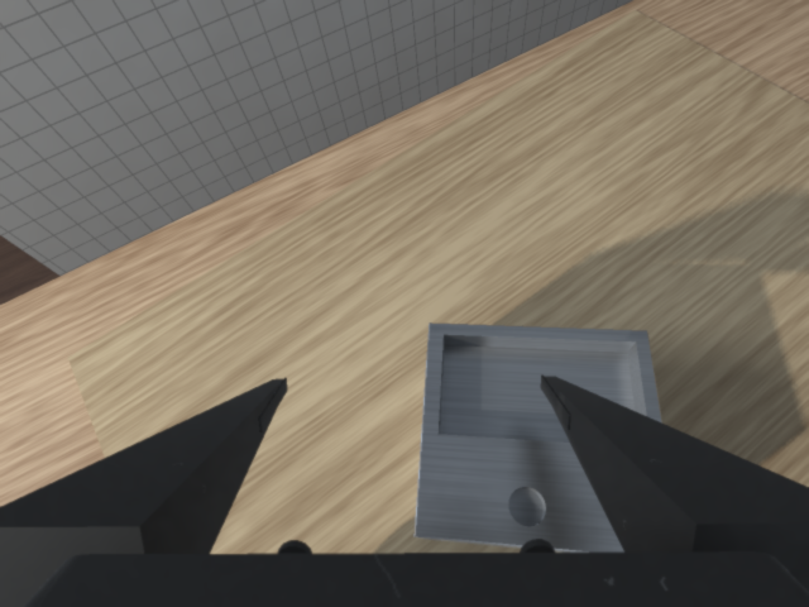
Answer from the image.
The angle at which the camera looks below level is 62 deg.
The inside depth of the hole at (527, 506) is 0.005 meters.
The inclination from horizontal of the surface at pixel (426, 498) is 0 deg.
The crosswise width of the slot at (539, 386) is 0.040 meters.
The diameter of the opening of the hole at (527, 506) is 0.012 meters.
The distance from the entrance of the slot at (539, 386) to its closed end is 0.011 meters.
